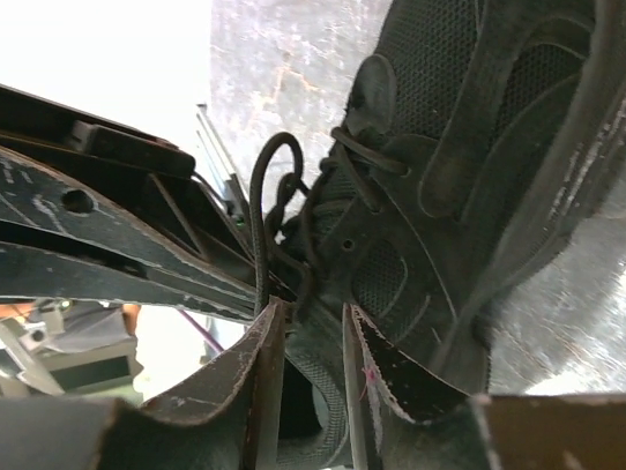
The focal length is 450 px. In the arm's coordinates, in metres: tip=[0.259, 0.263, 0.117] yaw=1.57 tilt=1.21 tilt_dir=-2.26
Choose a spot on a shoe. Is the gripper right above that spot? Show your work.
Shoe: at (477, 139)
Where the gripper would land: (406, 296)
Error right in the image ≈ 0.020 m
Error up in the image ≈ 0.056 m
Image right, in the arm's axes = (cos(yaw), sin(yaw)) = (cos(1.57), sin(1.57)) = (0.001, 1.000)
Image up, in the arm's axes = (-sin(yaw), cos(yaw)) = (-1.000, 0.001)
Move = error right × image right + error up × image up = 0.020 × (0.001, 1.000) + 0.056 × (-1.000, 0.001) = (-0.056, 0.020) m
New position = tip + move = (0.259, 0.263) + (-0.056, 0.020) = (0.203, 0.283) m
Distance to move = √((-0.056)² + 0.020²) = 0.059 m
Lined up (within 0.02 m)? 0.059 ≥ 0.02, so no
